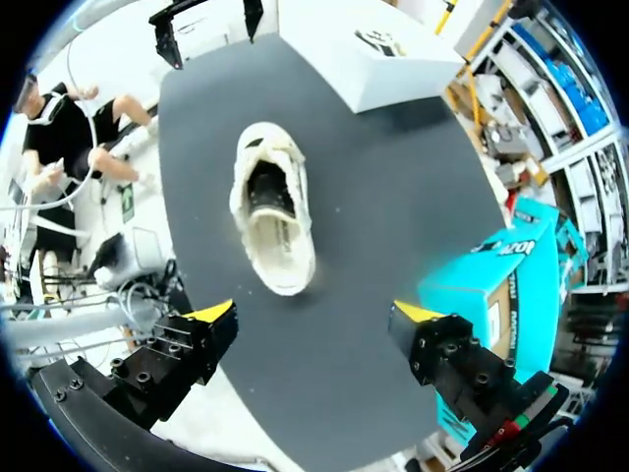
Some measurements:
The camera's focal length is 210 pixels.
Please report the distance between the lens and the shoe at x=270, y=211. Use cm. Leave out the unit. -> 24
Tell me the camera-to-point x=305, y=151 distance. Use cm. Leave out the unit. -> 33
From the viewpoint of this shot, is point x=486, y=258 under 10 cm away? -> No
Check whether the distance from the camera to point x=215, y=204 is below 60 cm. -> Yes
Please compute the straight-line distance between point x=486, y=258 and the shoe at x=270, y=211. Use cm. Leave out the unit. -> 33
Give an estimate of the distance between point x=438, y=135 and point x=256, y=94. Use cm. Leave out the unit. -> 40
